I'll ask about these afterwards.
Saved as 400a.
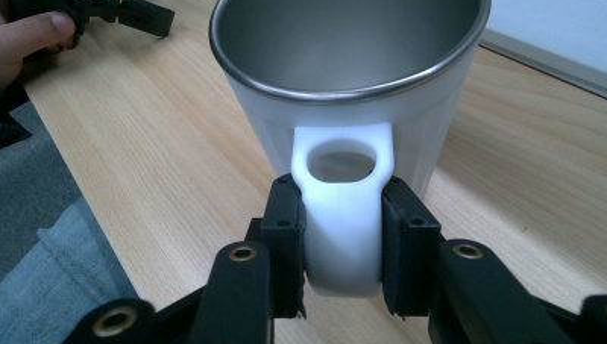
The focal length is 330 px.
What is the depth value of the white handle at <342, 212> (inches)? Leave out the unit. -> 3.1
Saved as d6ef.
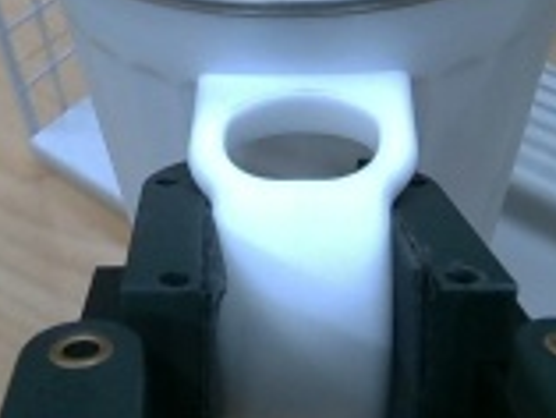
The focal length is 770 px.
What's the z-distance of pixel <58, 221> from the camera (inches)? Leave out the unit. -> 11.2
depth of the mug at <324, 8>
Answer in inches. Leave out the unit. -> 3.4
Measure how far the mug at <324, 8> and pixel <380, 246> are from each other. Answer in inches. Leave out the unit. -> 1.1
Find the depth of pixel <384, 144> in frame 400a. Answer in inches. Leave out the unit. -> 3.3
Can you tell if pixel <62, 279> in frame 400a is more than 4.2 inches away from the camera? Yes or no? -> Yes.
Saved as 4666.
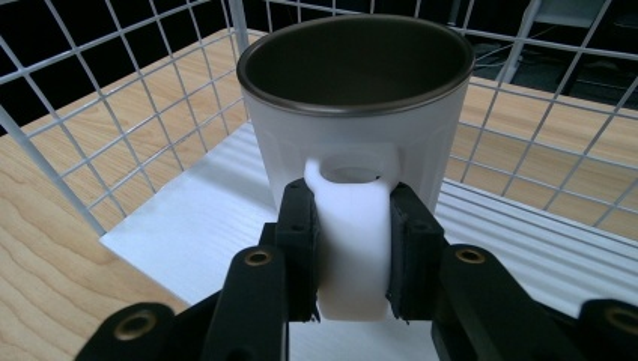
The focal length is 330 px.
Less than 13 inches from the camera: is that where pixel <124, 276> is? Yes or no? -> Yes.
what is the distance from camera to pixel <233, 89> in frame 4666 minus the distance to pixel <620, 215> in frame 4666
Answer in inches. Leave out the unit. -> 5.6
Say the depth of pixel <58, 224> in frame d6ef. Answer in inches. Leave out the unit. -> 11.2
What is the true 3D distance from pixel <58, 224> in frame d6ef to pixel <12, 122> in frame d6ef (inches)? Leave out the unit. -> 2.5
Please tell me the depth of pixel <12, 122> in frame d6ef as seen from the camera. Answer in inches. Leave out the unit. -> 12.6
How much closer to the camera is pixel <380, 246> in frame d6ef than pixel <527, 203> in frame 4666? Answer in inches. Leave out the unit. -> 5.5
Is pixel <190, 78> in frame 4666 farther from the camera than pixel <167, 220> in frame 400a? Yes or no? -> Yes.
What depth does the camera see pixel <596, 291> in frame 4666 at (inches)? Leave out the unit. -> 6.6
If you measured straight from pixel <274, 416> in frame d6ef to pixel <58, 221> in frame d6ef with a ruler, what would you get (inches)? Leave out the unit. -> 8.6
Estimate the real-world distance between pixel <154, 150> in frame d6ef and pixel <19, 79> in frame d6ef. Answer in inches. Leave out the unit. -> 6.7
